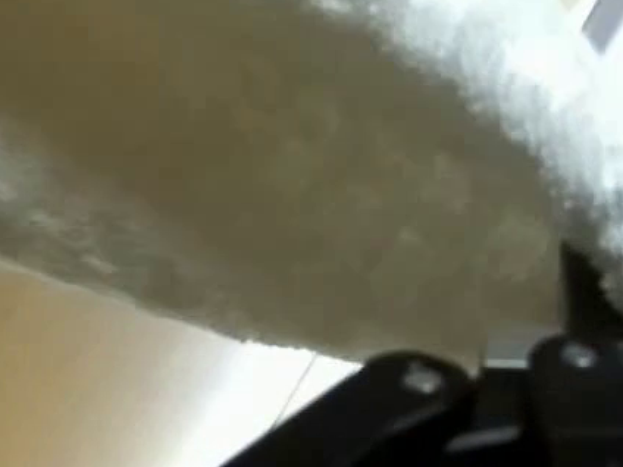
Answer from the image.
Query: When you look at this picture and think about how far things are from the camera, which would you say is nearer, the point at column 584, row 209 or the point at column 356, row 408?
A) the point at column 356, row 408 B) the point at column 584, row 209
Result: A
Query: Say the depth of the point at column 106, row 398.
A) 170.4 centimeters B) 35.5 centimeters C) 16.2 centimeters D) 77.8 centimeters
Result: D
Query: When you look at this picture and think about how far things are from the camera, which would you say is nearer, the point at column 418, row 367 or the point at column 85, row 309?
A) the point at column 418, row 367 B) the point at column 85, row 309
Result: A
Query: So how far away from us is the point at column 2, row 325 in this picture?
A) 43.3 centimeters B) 26.8 centimeters C) 69.9 centimeters
Result: C
Query: Estimate how far from the lens the point at column 31, row 385 is.
A) 73.0 centimeters B) 46.9 centimeters
Result: A
Query: Give me the direct distance from the point at column 2, row 325 to the point at column 31, row 385.
A) 7.7 centimeters B) 5.3 centimeters
Result: B
